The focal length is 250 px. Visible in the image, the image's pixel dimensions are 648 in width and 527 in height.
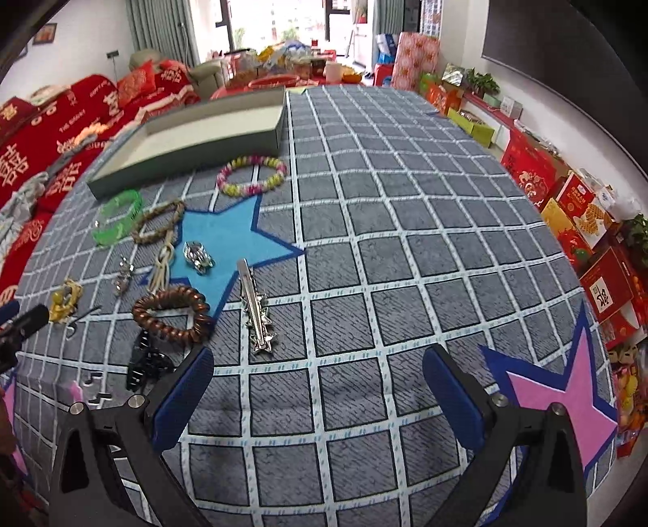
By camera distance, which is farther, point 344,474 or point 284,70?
point 284,70

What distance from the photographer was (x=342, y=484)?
0.096 meters

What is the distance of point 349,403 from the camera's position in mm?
121

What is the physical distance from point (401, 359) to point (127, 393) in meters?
0.181

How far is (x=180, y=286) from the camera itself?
0.486 ft

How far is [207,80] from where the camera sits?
5.496ft

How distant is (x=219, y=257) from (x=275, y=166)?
11.9cm

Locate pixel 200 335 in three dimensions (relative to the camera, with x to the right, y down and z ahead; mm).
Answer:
(-72, 36, 139)

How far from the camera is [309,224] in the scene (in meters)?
0.193

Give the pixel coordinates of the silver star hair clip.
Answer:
(255, 310)

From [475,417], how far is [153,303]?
0.190 meters

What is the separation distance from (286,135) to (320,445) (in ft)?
1.070

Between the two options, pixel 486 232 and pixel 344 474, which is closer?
pixel 344 474

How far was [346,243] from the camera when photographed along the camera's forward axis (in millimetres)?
182

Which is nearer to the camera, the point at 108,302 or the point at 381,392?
the point at 381,392

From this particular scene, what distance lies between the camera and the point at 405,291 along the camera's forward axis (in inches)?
6.24

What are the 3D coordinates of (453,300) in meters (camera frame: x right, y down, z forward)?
(0.094, 0.016, 0.153)

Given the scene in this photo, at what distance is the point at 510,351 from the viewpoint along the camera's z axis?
0.128m

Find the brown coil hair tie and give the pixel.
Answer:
(172, 310)
